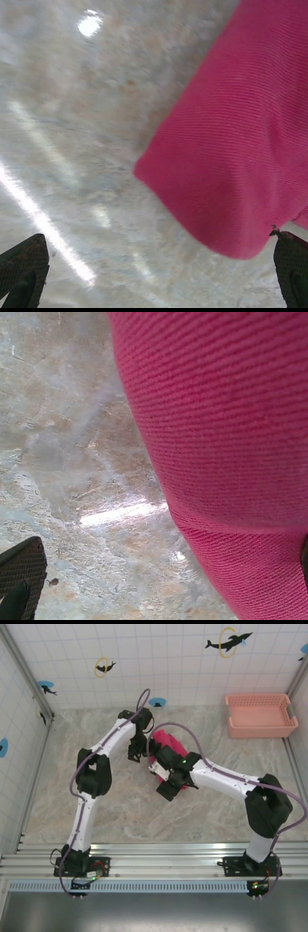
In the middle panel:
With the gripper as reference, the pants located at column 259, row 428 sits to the right.
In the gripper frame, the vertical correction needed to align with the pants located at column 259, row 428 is 5 centimeters up.
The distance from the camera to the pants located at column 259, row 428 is 6 centimeters.
